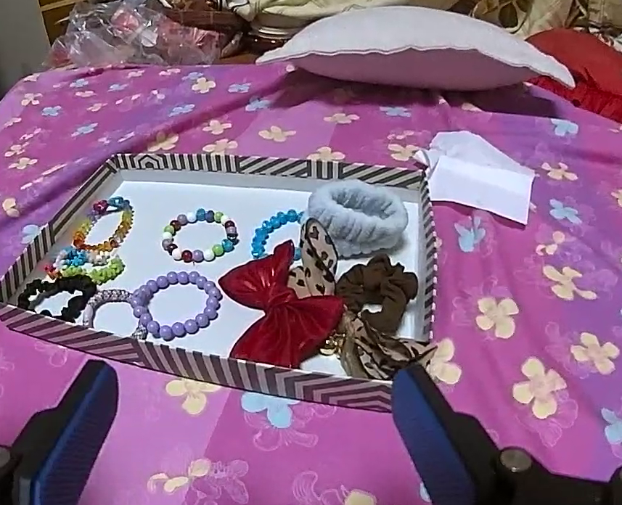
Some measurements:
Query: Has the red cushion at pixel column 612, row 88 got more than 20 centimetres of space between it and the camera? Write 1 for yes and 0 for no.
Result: 1
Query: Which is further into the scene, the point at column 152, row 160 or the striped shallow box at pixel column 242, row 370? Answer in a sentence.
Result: Looking at the point at column 152, row 160 and the striped shallow box at pixel column 242, row 370, the one further back is the point at column 152, row 160.
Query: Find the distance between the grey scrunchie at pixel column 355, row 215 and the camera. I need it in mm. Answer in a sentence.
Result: The distance from the camera to the grey scrunchie at pixel column 355, row 215 is 334 millimetres.
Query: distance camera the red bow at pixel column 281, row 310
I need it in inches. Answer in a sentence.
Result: The red bow at pixel column 281, row 310 appears at a camera distance of 11.8 inches.
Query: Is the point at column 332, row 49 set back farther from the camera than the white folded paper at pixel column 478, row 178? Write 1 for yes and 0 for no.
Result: 1
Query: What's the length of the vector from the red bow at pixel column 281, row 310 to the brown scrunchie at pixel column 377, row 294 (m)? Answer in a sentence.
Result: The real-world distance between the red bow at pixel column 281, row 310 and the brown scrunchie at pixel column 377, row 294 is approximately 0.067 metres.
